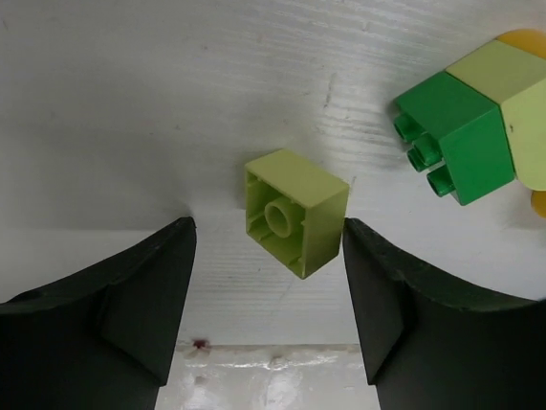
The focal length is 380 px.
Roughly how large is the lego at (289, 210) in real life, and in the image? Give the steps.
Physical size ≈ 3.8 cm
Edge pixels: (245, 184), (339, 239)
Size in the image = √((339 - 245)² + (239 - 184)²) = 109 px
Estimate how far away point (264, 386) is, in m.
0.228
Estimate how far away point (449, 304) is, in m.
0.062
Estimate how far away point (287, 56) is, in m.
0.119
